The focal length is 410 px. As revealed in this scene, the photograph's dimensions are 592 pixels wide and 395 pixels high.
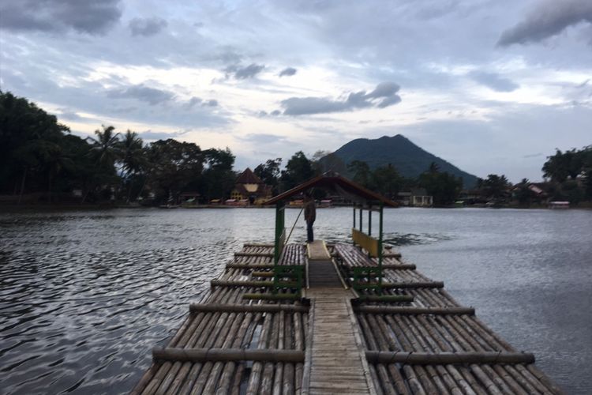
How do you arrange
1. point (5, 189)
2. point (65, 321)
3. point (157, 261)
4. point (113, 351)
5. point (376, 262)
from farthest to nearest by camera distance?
point (5, 189), point (157, 261), point (376, 262), point (65, 321), point (113, 351)

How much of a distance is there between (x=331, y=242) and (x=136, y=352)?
80.4 ft

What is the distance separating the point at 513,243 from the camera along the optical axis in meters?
36.2

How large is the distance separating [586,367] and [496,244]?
27.2m

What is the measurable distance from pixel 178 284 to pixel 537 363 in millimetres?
13540

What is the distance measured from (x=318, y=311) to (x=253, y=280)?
6138mm

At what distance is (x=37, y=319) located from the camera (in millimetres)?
12758

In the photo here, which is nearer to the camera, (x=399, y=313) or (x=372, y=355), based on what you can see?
(x=372, y=355)

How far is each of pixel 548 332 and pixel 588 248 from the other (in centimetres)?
2605

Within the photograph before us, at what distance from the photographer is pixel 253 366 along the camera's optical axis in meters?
7.66

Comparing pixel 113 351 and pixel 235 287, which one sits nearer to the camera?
pixel 113 351

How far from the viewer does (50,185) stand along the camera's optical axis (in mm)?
75062

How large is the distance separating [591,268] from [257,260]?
2003 cm

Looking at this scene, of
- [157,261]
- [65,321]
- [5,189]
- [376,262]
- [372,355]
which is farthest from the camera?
[5,189]

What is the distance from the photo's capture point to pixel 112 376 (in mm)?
9188

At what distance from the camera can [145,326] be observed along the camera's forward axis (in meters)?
12.4

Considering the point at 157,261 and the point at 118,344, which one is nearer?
the point at 118,344

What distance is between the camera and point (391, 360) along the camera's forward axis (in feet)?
25.6

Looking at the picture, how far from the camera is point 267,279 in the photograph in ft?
53.1

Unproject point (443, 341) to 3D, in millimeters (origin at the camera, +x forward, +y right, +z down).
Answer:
(9023, 3265, 3195)

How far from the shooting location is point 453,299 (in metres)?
12.5

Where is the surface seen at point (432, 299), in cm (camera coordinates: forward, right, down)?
(1262, 425, 315)

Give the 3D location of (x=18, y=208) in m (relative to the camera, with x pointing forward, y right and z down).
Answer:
(67.38, -45.95, 1.90)
